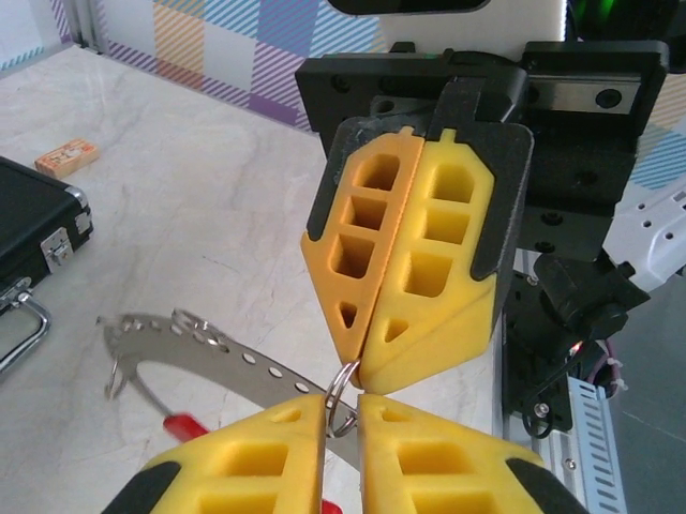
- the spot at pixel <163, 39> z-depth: 696 mm.
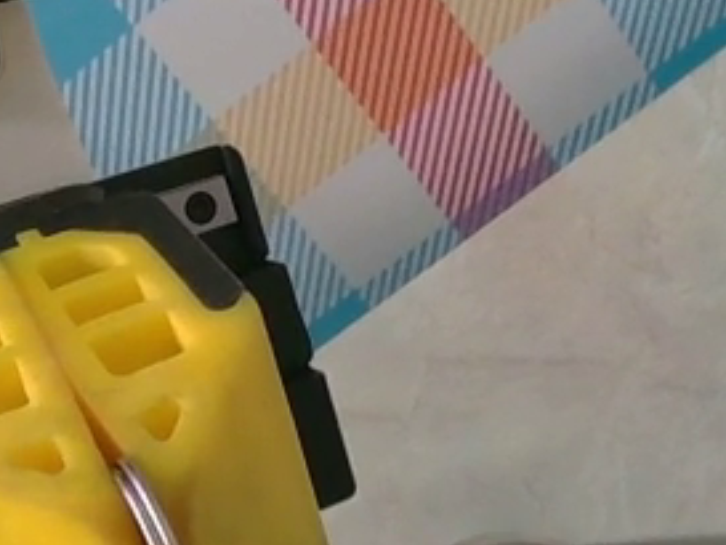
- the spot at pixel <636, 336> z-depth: 578 mm.
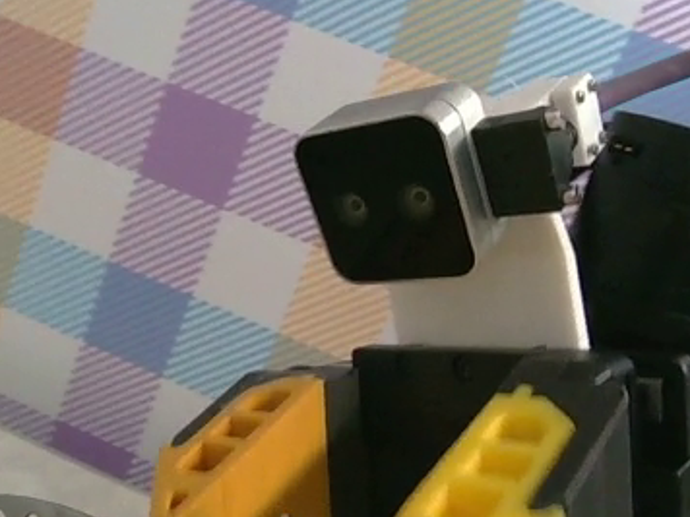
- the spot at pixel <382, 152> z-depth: 178 mm.
